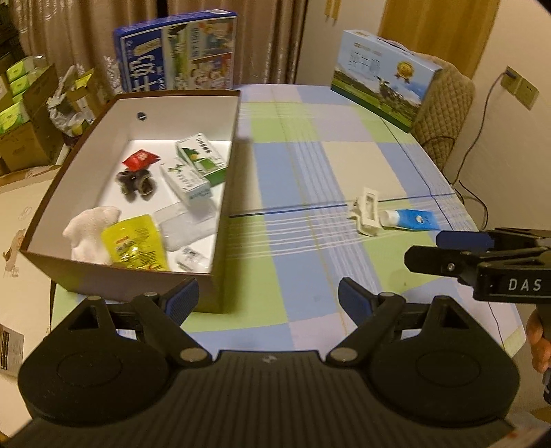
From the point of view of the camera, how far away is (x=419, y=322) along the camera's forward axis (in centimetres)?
8.0

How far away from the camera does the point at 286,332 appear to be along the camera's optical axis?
28.8 cm

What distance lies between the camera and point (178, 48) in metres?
0.44

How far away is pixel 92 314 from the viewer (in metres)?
0.07

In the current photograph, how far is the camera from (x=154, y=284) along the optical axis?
22.2 centimetres

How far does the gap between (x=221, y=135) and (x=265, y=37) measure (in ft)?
3.69

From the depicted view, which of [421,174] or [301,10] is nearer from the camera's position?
[421,174]

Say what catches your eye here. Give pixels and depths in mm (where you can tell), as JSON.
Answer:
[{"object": "box", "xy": [220, 241]}, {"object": "quilted tan chair", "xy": [444, 103], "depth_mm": 718}, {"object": "wall socket", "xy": [520, 88]}, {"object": "tabletop", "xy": [310, 165], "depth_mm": 472}]

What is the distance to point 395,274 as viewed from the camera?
0.35 m

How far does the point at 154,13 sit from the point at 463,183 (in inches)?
68.15

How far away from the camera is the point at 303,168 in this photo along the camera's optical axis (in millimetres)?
465

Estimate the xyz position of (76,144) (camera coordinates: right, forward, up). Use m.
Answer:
(-0.286, 0.290, 0.109)

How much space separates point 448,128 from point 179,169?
0.99 metres

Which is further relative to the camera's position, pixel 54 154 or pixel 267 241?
pixel 54 154

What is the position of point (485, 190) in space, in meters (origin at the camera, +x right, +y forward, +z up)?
(0.846, 0.740, 0.109)

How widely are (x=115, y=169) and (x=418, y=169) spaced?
25.13 inches

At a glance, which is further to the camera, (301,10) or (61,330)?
(301,10)

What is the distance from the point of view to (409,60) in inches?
18.40
